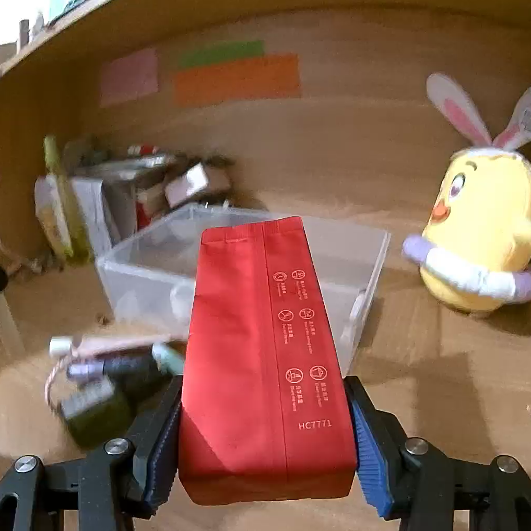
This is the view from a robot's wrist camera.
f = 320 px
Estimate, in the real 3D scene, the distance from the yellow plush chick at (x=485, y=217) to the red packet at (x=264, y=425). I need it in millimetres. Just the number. 270
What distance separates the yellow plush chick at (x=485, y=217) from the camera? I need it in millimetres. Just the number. 234
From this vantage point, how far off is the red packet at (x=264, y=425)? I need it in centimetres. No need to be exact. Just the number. 9
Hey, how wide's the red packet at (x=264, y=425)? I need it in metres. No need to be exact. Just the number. 0.05
